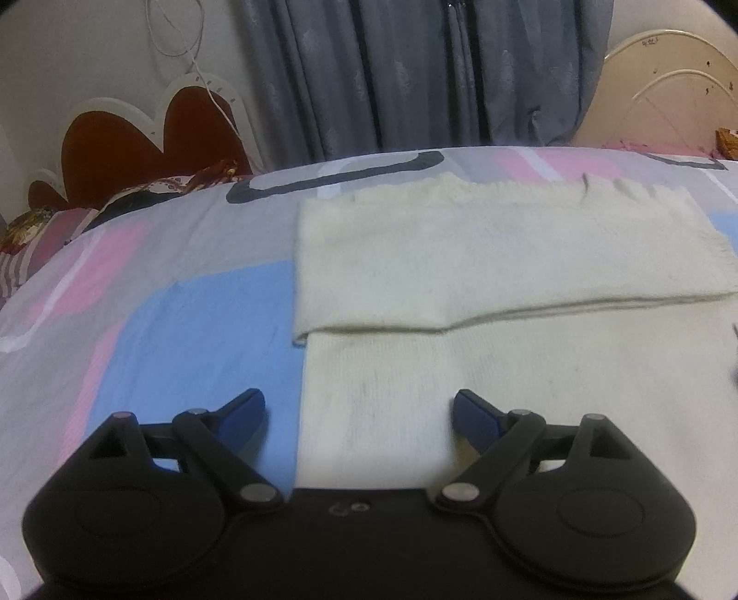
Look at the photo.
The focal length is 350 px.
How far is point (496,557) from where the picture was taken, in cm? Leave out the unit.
4.3

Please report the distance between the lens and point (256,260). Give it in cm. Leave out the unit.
25.8

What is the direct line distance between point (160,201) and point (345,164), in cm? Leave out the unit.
63.1

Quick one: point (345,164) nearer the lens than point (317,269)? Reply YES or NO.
NO

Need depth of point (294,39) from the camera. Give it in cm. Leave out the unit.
80.5

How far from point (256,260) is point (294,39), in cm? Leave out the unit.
99.1

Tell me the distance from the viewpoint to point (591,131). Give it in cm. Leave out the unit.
98.3

